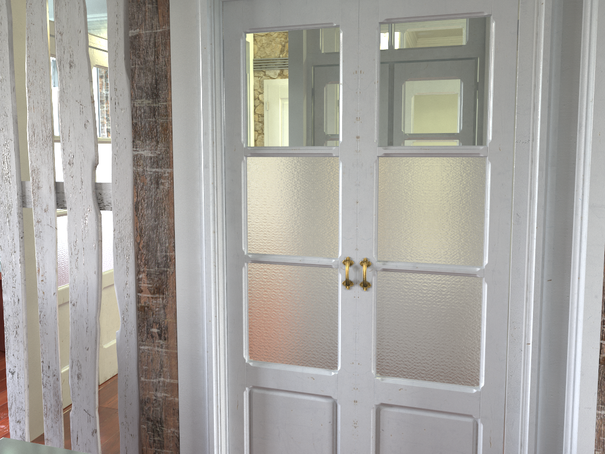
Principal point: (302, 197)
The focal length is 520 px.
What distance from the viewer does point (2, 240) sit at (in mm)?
2355

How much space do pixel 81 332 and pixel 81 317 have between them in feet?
0.22

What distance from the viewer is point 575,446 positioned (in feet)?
5.25

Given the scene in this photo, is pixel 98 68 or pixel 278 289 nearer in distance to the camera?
pixel 278 289

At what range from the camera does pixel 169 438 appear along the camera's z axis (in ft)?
7.03

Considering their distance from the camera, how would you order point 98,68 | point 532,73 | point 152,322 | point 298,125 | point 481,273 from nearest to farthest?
point 532,73 → point 481,273 → point 298,125 → point 152,322 → point 98,68

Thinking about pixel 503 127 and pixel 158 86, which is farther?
pixel 158 86

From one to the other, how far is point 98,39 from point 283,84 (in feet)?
6.38

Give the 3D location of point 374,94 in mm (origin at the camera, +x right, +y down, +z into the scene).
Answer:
(254, -362, 1833)

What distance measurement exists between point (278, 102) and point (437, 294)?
902 millimetres

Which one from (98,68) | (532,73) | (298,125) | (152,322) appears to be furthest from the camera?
(98,68)

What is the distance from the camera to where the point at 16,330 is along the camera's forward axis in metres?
2.38

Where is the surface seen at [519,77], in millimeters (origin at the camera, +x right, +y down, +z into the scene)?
(698, -389, 1687)

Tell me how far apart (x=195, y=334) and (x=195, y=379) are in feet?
0.61

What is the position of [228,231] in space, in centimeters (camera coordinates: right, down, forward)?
(-29, 13, 204)

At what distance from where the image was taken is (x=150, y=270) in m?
2.10

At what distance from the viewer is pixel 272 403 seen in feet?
6.76

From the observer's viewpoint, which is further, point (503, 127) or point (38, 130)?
point (38, 130)

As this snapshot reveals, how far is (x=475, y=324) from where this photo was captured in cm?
182

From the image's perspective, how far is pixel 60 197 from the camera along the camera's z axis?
7.44ft

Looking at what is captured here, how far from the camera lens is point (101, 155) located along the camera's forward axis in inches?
134

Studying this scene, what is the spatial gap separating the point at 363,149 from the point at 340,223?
0.28 metres

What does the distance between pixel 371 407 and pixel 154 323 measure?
0.91 m
